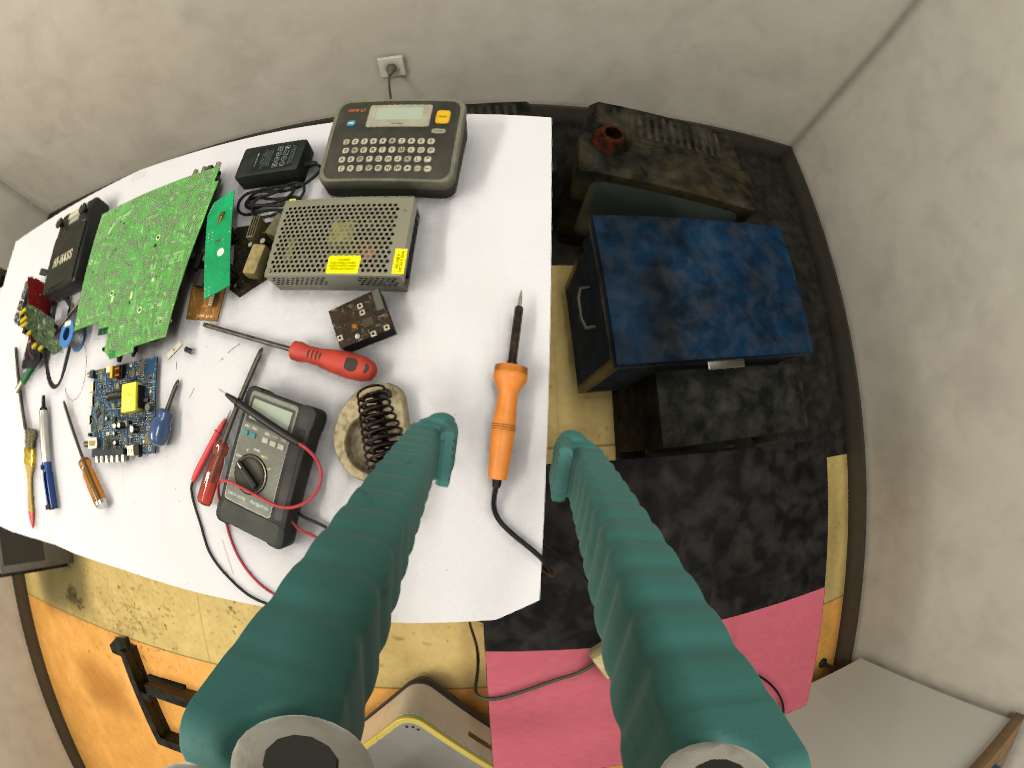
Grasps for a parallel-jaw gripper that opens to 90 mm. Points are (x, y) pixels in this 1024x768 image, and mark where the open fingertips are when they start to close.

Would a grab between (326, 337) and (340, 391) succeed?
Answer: Yes

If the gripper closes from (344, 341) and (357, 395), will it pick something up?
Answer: No

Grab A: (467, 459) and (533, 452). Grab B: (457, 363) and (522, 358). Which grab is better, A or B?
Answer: A

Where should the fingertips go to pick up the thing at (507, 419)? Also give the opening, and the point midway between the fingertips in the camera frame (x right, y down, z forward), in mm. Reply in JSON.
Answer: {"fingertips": [[477, 472], [520, 468]], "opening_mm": 43, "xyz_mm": [-13, 85, 405]}

